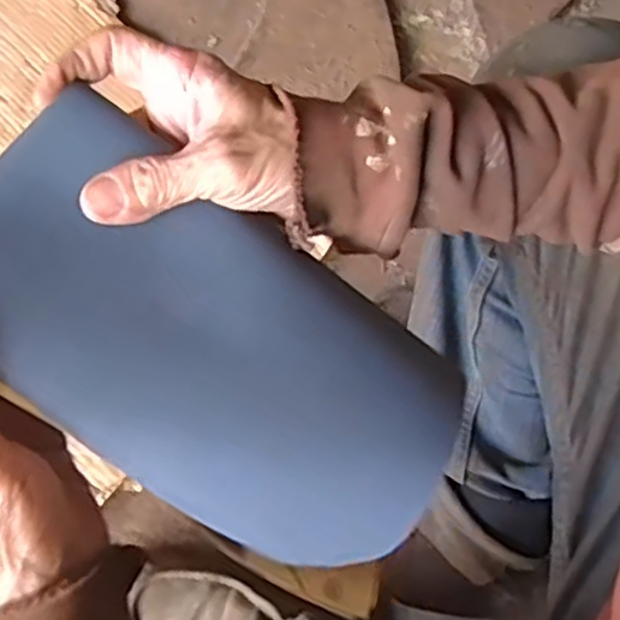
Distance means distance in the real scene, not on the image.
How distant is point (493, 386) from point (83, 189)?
36.4 centimetres

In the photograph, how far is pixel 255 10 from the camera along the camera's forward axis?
83.3cm

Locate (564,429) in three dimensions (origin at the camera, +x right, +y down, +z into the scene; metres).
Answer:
(0.149, 0.069, 0.472)

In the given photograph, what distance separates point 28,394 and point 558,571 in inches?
14.07

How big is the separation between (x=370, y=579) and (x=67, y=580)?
0.123 meters

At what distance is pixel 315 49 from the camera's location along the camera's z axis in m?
0.826

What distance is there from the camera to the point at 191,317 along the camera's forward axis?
300 millimetres

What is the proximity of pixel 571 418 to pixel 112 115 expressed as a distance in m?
0.318

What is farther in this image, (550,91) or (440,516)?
(440,516)

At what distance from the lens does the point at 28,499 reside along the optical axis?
0.263 metres

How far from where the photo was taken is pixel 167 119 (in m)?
0.333

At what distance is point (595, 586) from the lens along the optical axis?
1.442 ft

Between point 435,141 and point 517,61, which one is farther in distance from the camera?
point 517,61

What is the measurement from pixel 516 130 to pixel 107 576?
25.8cm

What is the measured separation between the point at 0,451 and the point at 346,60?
0.668 metres

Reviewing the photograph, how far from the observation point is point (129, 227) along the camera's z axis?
0.306 meters

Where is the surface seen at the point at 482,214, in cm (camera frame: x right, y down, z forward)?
(8.0, -4.5, 35.4)

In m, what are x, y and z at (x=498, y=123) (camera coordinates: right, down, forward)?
(0.084, -0.084, 0.337)

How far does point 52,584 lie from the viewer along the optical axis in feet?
0.869

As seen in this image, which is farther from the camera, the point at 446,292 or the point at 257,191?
the point at 446,292

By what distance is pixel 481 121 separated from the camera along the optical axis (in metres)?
0.333

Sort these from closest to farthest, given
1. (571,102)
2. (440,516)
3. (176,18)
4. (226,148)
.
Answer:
1. (226,148)
2. (571,102)
3. (440,516)
4. (176,18)

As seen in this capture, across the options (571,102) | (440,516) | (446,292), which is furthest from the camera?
(440,516)
